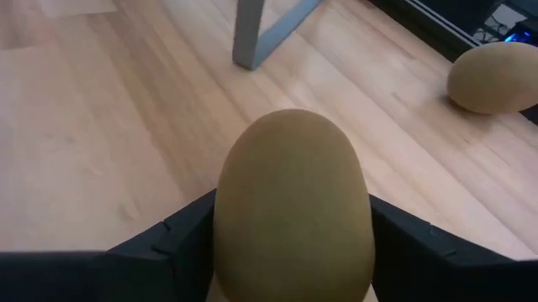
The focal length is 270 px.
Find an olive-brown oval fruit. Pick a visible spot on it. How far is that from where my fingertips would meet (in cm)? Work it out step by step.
Where the fingertips would meet: at (293, 199), depth ≈ 10.9 cm
Olive-brown oval fruit: at (292, 159), depth ≈ 7.6 cm
Forward = object depth - fingertip depth = 7.6 - 10.9 = -3.3 cm
Right of the fingertips ≈ -0.3 cm
Down from the fingertips ≈ -1.7 cm
Straight-line distance = √(forward² + right² + down²) = √((-3.3)² + (-0.3)² + (-1.7)²) = 3.7 cm
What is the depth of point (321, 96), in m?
0.182
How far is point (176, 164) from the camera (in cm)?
12.8
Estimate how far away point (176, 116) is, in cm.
14.4
